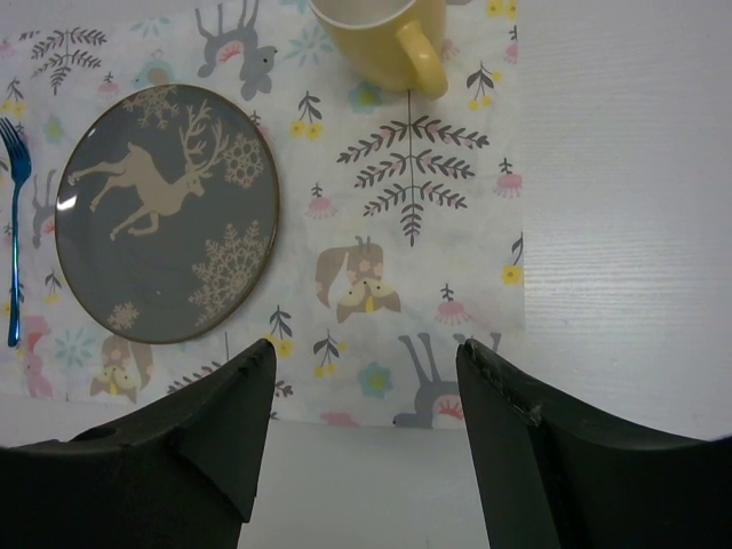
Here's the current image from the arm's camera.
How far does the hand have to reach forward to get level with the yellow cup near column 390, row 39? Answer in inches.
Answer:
About 7.4 in.
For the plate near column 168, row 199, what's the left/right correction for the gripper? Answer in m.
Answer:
Left by 0.167 m.
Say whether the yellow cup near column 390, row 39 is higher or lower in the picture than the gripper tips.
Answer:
Higher.
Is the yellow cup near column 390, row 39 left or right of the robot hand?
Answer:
Right.
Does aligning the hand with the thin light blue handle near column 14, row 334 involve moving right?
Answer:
No.
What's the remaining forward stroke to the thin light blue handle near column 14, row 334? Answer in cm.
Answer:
About 15.9 cm.
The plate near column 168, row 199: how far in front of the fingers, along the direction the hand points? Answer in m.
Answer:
About 0.221 m.
